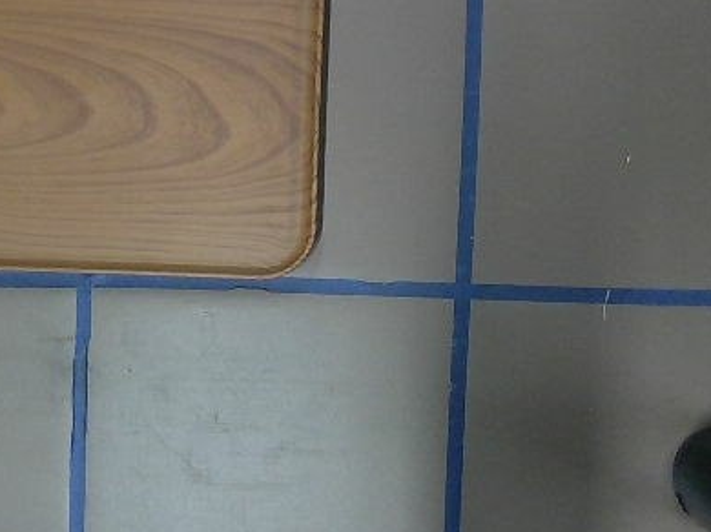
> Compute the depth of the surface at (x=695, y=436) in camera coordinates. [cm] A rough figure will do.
53 cm
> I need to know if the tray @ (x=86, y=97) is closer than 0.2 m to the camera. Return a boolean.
false
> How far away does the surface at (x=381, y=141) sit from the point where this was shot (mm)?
531 mm
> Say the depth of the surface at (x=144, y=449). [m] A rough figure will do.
0.53 m
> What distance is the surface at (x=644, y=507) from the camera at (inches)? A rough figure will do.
21 in
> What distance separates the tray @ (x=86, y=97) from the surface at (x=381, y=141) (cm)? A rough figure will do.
19 cm
